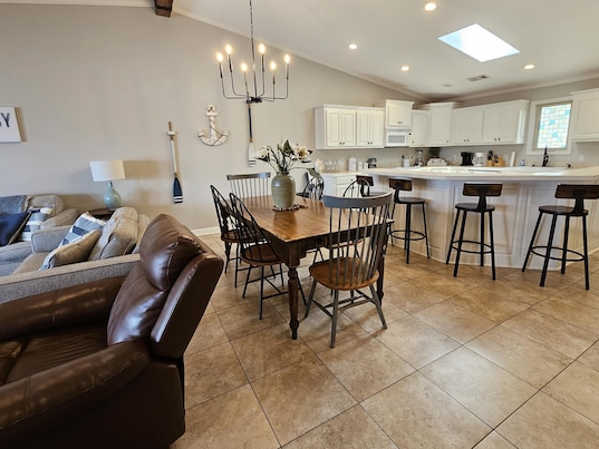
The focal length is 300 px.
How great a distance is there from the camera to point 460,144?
6.26 meters

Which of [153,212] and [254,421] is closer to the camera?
[254,421]

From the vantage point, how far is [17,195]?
12.3 ft

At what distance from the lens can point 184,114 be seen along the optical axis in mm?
4511

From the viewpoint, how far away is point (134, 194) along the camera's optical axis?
4462 millimetres

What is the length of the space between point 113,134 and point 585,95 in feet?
23.2

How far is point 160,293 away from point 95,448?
22.5 inches

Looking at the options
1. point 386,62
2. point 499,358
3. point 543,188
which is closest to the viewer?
point 499,358

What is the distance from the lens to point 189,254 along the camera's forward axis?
1351mm

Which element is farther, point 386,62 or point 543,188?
point 386,62

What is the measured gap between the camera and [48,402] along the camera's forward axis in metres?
1.01

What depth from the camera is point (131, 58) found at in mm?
4080

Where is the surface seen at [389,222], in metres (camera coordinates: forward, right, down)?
(2.25, 0.69, -0.02)

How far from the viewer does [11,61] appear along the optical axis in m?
3.58

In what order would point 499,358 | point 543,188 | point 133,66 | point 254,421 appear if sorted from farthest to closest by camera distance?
1. point 133,66
2. point 543,188
3. point 499,358
4. point 254,421

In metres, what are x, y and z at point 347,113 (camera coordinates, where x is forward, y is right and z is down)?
(5.49, 0.91, -2.13)

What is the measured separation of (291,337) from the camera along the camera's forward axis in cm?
228

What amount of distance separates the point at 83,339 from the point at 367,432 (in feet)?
4.96

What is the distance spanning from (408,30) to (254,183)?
3.14 m

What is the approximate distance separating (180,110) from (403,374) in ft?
14.6

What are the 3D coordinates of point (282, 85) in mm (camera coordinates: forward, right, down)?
(5173, -293, -2498)

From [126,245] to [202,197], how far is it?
9.68ft

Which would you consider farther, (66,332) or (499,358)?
(499,358)
